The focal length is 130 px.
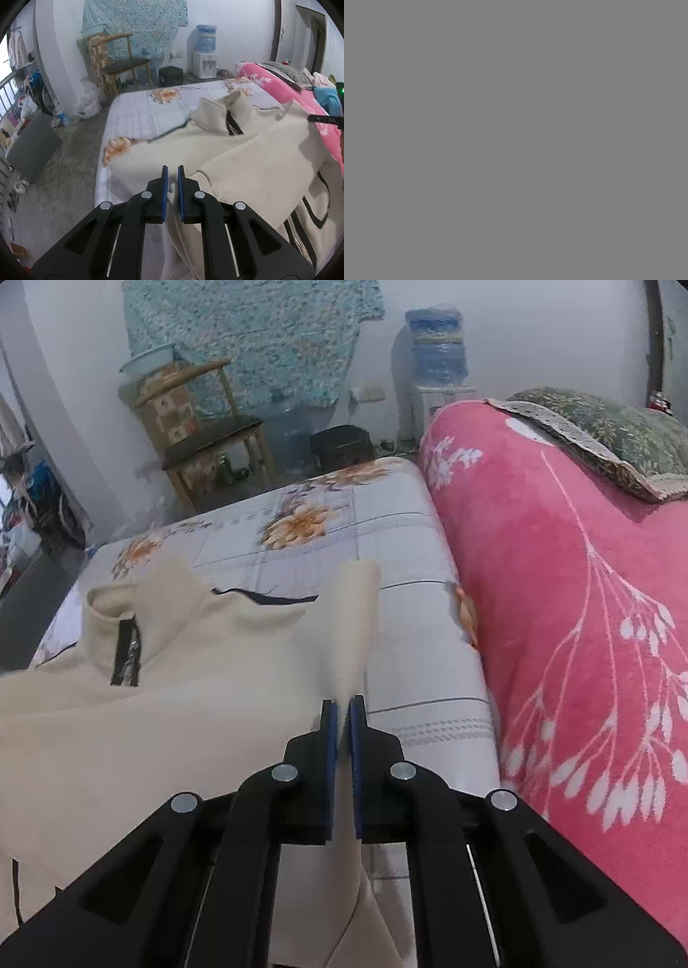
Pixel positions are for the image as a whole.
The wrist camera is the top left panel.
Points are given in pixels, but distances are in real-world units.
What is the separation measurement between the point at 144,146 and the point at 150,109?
151 millimetres

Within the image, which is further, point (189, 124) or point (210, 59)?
point (210, 59)

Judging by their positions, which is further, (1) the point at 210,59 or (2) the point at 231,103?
(1) the point at 210,59

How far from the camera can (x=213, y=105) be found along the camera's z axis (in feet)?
0.874

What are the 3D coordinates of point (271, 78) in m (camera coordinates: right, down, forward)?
(0.463, -0.276, 0.446)

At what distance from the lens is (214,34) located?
120.0cm

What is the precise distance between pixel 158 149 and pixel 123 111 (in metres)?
0.197

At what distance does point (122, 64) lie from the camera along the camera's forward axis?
1.001m

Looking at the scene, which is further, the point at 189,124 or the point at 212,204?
the point at 189,124

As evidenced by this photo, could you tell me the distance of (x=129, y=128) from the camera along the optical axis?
12.16 inches

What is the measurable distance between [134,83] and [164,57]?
530 mm

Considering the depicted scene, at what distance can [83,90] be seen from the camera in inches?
48.20

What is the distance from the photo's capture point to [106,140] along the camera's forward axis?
29.3cm

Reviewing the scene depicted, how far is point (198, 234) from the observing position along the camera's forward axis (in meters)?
0.089

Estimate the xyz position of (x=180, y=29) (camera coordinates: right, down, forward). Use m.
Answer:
(0.099, -1.364, 1.270)

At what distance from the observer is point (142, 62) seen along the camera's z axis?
3.273 ft

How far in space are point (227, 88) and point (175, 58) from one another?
1426 millimetres
